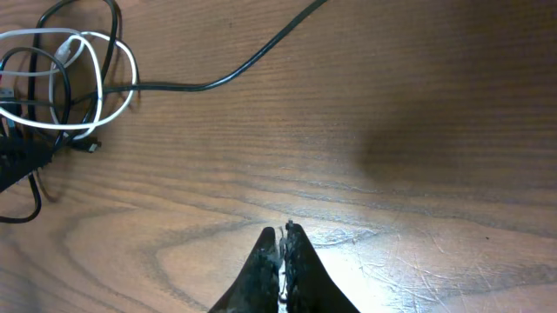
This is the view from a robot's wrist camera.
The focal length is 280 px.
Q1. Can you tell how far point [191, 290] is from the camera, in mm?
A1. 208

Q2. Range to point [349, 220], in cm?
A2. 17

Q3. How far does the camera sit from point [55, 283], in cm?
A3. 26

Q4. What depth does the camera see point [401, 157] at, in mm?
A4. 164

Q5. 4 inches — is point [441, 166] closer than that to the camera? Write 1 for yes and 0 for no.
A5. 0

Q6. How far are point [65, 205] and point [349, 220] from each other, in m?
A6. 0.26

